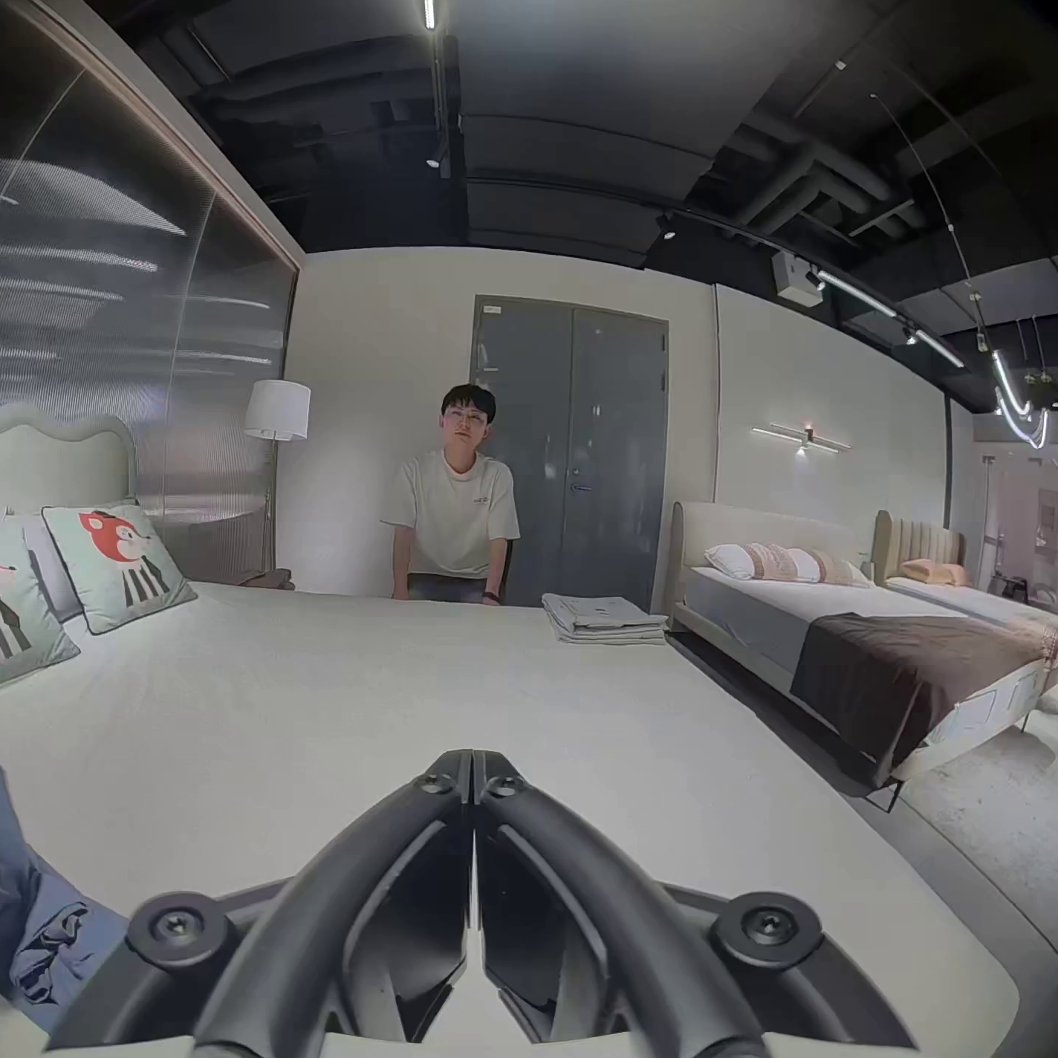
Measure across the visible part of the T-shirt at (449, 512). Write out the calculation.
Physical size: about 45.8 cm
Edge pixels: (388, 507), (516, 519)
Size in the image = sqrt((516 - 388)^2 + (519 - 507)^2) = 129 px
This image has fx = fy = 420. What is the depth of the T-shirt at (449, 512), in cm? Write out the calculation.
Depth = focal length * physical size / size in the image = 420 * 45.8 / 129 = 149.1 cm
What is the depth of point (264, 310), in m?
2.221
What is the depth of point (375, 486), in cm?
275.9
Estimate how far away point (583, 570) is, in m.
2.933
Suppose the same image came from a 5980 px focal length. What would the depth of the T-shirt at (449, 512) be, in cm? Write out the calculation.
Depth = focal length * physical size / size in the image = 5980 * 45.8 / 129 = 2123.1 cm
